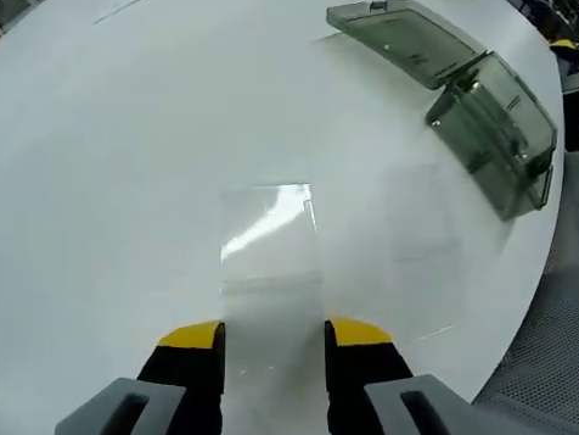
Question: Is the spot at (133, 178) nearer to the camera than the spot at (257, 87), or the other way round?
Answer: the spot at (133, 178)

Question: Need the camera-distance difference: the white table @ (97, 162) minus the spot at (269, 405).
Answer: 0.029 metres

Question: I need to know: is the spot at (214, 263) over 0.3 metres from the camera?
Answer: no

Question: How do the spot at (420, 39) and the spot at (246, 0) compare, which is closer to the camera?
Answer: the spot at (420, 39)

Question: Does the spot at (425, 361) sit beyond the 0.23 metres mark from the camera?
Answer: no

Question: Measure the straight-line distance from the white table @ (97, 162) to the spot at (269, 405).
Answer: 0.189 metres

